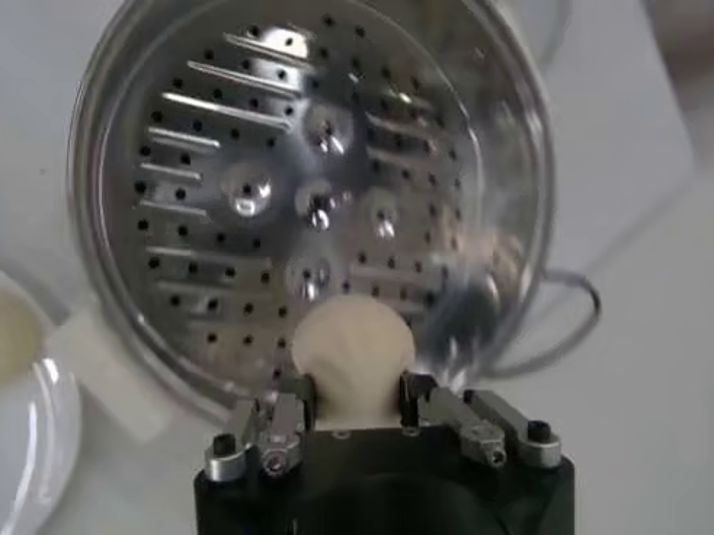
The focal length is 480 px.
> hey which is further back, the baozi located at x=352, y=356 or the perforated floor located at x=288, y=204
perforated floor
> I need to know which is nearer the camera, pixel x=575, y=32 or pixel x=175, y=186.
pixel x=175, y=186
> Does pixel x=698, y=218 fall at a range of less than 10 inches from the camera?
Nope
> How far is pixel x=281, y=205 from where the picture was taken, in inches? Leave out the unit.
13.4
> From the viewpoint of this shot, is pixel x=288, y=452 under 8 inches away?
Yep
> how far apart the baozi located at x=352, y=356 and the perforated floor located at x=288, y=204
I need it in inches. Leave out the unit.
6.0
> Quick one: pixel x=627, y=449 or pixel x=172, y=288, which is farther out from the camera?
pixel x=627, y=449
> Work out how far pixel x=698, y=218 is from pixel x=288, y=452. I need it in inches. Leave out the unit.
31.5
